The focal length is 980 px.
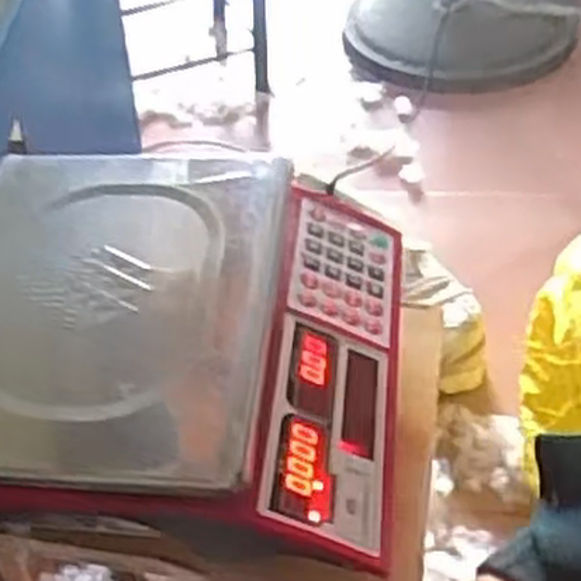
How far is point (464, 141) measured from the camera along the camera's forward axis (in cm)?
166.3

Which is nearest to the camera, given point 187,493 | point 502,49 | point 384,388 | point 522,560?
point 522,560

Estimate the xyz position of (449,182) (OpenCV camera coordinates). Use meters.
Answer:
(0.248, -0.171, 1.588)

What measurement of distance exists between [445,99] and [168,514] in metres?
1.284

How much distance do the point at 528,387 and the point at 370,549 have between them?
63.8cm

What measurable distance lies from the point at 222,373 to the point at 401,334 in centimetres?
18.6

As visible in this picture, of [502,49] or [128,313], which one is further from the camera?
[502,49]

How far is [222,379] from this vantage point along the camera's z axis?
577mm

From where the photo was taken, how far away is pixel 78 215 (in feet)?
2.248

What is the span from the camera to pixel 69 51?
1.510m

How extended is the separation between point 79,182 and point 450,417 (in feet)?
2.119

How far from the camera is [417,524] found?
0.618 meters

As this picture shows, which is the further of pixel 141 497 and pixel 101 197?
pixel 101 197

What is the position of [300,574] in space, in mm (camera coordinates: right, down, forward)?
(5, 172, 589)

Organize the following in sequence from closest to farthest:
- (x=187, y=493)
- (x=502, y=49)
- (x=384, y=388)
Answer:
1. (x=187, y=493)
2. (x=384, y=388)
3. (x=502, y=49)

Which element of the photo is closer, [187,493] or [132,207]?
[187,493]

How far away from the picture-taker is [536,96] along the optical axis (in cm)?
176.8

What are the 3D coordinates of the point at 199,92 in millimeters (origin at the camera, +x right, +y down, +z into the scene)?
(-161, -343, 1700)

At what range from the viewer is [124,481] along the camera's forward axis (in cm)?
53.5

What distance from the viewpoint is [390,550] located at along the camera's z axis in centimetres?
58.0

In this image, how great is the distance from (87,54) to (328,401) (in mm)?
1075

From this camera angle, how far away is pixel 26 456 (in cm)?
54.8

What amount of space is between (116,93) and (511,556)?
146.1cm
